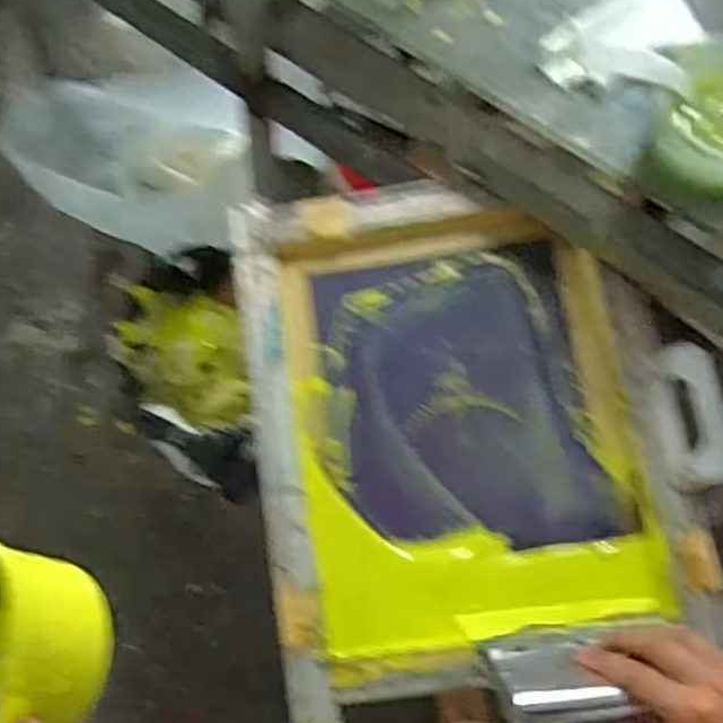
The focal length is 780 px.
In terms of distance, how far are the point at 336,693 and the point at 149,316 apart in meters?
0.701

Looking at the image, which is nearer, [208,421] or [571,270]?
[571,270]

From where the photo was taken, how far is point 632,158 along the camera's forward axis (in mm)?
725

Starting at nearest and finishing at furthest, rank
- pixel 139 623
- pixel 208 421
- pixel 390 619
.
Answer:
pixel 390 619
pixel 208 421
pixel 139 623

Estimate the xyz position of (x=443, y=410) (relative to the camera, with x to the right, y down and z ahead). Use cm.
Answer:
(7.9, 4.8, 76.1)

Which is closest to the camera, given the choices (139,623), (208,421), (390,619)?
(390,619)

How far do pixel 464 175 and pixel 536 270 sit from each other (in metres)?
0.118

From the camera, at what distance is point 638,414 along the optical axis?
0.723 metres

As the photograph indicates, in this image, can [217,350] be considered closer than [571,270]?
No

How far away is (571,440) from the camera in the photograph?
2.449 ft

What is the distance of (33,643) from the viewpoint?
1.199ft

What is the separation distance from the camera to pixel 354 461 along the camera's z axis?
75.4 cm

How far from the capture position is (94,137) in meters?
1.390

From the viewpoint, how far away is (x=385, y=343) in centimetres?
77.2

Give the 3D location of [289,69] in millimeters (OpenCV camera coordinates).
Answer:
(-76, -299, 834)

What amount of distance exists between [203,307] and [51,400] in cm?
43.8

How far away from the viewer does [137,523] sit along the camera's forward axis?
4.603ft

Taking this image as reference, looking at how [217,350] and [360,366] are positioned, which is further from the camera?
[217,350]

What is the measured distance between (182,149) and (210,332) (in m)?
0.618

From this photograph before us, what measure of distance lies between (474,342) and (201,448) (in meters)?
0.487

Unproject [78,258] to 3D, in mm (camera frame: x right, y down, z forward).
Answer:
(-562, -202, 1531)

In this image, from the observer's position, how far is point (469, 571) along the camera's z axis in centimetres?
70.6

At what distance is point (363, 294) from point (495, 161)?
175mm
